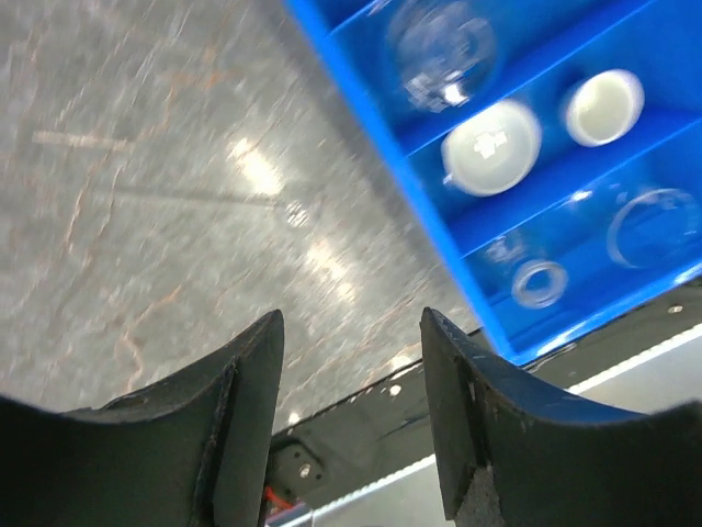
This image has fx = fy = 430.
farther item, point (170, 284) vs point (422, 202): point (170, 284)
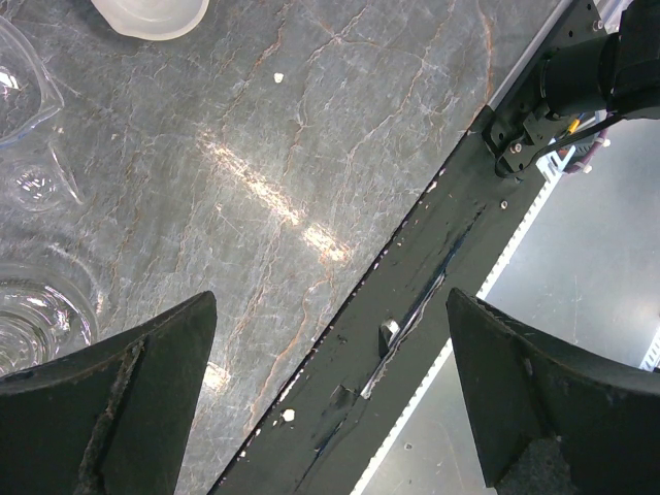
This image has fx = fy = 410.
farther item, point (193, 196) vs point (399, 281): point (399, 281)
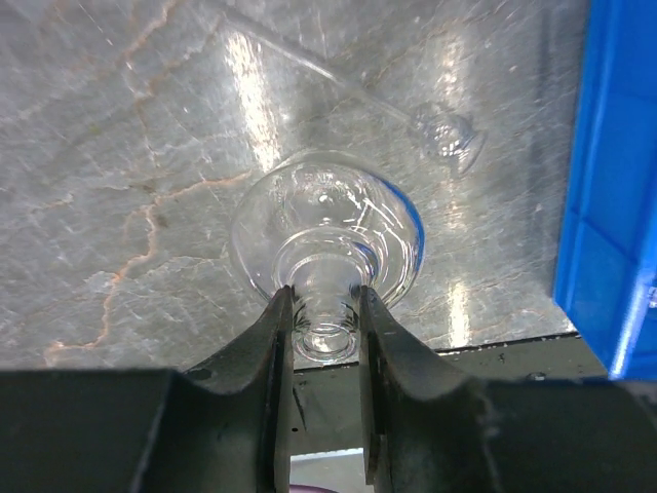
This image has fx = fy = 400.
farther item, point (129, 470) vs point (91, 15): point (91, 15)
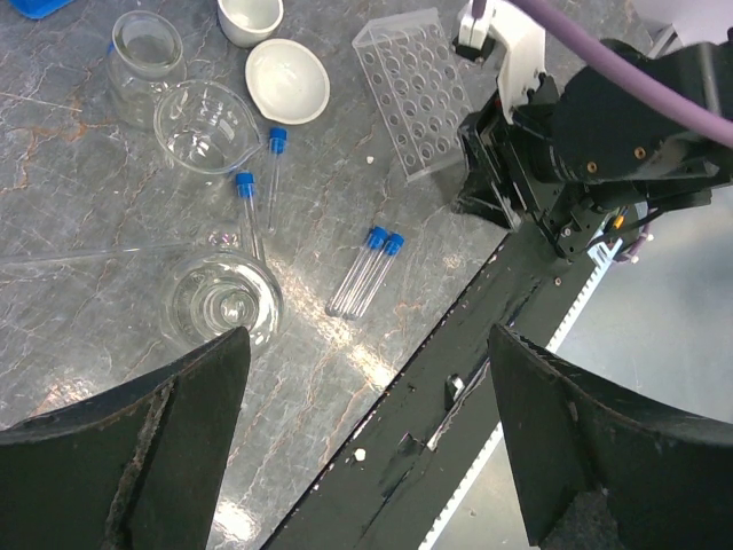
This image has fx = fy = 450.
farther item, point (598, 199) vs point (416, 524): point (598, 199)
